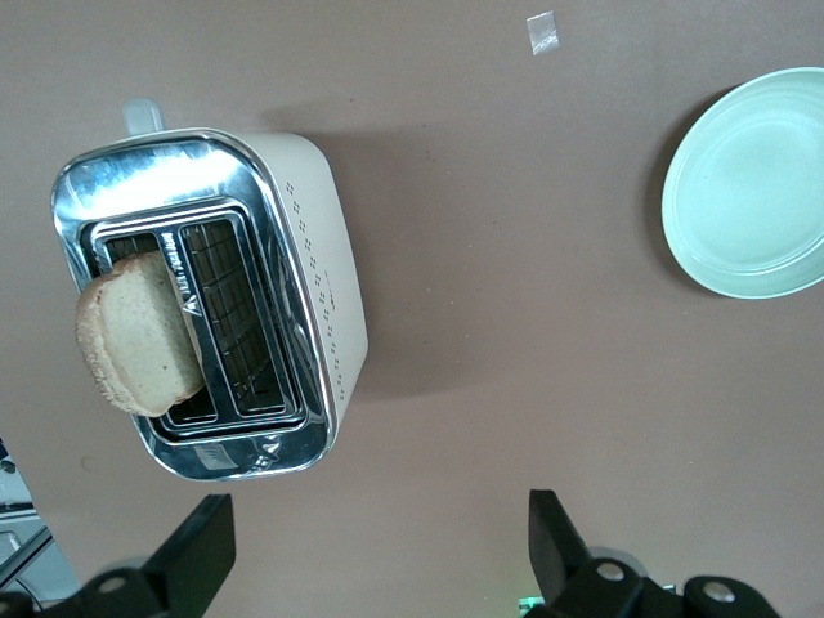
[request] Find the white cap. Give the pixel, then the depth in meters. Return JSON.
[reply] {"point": null, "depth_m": null}
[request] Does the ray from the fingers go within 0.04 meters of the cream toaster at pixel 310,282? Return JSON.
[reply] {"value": false}
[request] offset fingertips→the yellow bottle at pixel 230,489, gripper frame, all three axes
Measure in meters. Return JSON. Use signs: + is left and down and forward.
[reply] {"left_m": null, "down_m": null, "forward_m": null}
